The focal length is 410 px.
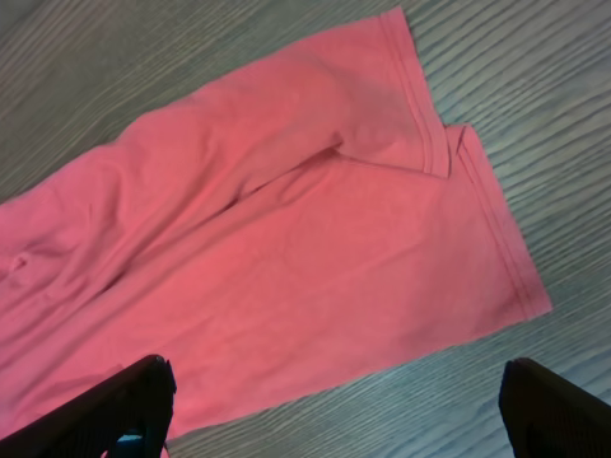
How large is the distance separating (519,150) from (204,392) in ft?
1.068

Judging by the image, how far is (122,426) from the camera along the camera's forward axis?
0.254 ft

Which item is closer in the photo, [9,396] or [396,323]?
[396,323]

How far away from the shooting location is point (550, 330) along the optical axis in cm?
28.2

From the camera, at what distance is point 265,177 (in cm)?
35.1

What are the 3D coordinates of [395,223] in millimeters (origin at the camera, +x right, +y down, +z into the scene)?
(70, -4, 316)

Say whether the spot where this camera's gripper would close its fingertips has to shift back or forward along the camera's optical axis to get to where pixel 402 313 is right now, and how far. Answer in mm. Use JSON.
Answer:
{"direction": "forward", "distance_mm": 221}

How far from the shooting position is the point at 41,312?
0.414 metres

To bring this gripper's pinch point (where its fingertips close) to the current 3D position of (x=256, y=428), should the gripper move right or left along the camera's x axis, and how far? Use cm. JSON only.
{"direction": "left", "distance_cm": 4.8}

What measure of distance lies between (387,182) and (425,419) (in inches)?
7.27

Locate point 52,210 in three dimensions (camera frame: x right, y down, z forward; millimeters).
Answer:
(-239, -18, 409)

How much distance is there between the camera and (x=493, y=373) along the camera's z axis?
0.967ft

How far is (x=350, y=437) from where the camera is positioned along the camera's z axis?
1.081 ft

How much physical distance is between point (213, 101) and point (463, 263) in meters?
0.246

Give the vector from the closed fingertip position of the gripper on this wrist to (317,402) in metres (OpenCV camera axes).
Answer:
(0.004, 0.108, 0.244)

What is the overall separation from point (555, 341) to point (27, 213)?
47.8cm

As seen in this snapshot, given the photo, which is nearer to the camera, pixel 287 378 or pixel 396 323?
pixel 396 323

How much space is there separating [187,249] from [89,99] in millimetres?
193

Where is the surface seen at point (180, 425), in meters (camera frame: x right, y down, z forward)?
(-0.111, 0.175, 0.376)

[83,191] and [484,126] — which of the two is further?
[83,191]

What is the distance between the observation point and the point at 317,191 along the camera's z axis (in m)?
0.336

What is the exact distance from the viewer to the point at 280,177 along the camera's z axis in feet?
1.144

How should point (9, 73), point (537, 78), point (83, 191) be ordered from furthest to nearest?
1. point (9, 73)
2. point (83, 191)
3. point (537, 78)

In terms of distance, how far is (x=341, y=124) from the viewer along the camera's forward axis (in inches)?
12.81

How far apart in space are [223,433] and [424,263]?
22.9 centimetres

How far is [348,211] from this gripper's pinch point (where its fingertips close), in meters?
0.241

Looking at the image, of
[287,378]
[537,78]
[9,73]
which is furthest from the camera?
[9,73]
